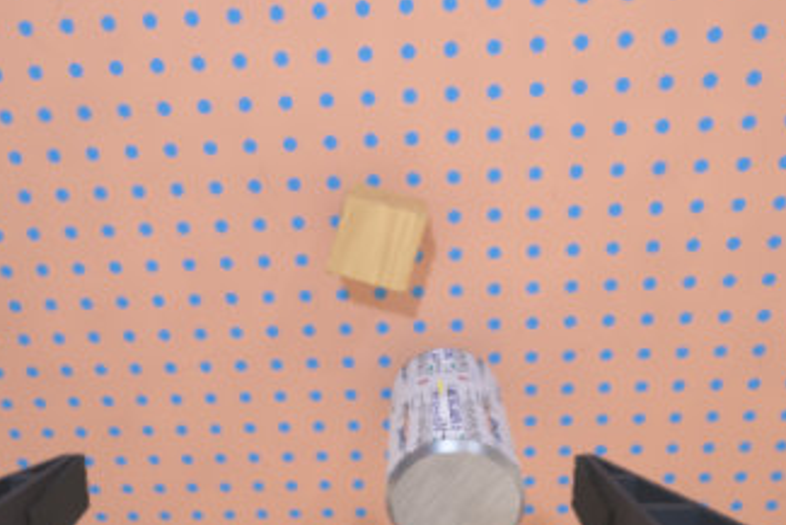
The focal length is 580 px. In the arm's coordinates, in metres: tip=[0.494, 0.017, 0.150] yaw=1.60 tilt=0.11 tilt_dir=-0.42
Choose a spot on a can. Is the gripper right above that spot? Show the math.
Can: pixel (451, 456)
Spot straight below the gripper: (386, 213)
Error right in the image ≈ 0.036 m
Error up in the image ≈ -0.109 m
Image right, in the arm's axes = (cos(yaw), sin(yaw)) = (cos(1.60), sin(1.60)) = (-0.029, 1.000)
Image up, in the arm's axes = (-sin(yaw), cos(yaw)) = (-1.000, -0.029)
Move = error right * image right + error up * image up = 0.036 * (-0.029, 1.000) + (-0.109) * (-1.000, -0.029) = (0.108, 0.039) m
Target = tip + move = (0.494, 0.017) + (0.108, 0.039) = (0.602, 0.056) m
Distance to move = sqrt(0.108^2 + 0.039^2) = 0.115 m
Lined up (within 0.02 m)? 0.115 >= 0.02, so no
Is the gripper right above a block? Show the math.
Block: pixel (378, 235)
Spot straight below the gripper: (386, 213)
Error right in the image ≈ -0.005 m
Error up in the image ≈ -0.013 m
Image right, in the arm's axes = (cos(yaw), sin(yaw)) = (cos(1.60), sin(1.60)) = (-0.029, 1.000)
Image up, in the arm's axes = (-sin(yaw), cos(yaw)) = (-1.000, -0.029)
Move = error right * image right + error up * image up = -0.005 * (-0.029, 1.000) + (-0.013) * (-1.000, -0.029) = (0.013, -0.005) m
Target = tip + move = (0.494, 0.017) + (0.013, -0.005) = (0.507, 0.012) m
Distance to move = sqrt(0.013^2 + (-0.005)^2) = 0.014 m
Lined up (within 0.02 m)? 0.014 < 0.02, so yes
